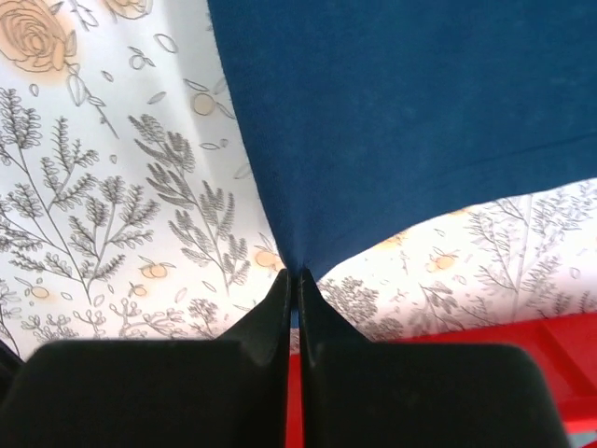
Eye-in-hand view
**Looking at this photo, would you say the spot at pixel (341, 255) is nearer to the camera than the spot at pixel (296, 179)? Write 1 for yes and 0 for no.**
0

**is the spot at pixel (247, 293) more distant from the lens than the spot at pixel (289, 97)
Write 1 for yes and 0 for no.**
1

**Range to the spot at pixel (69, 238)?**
18.7 cm

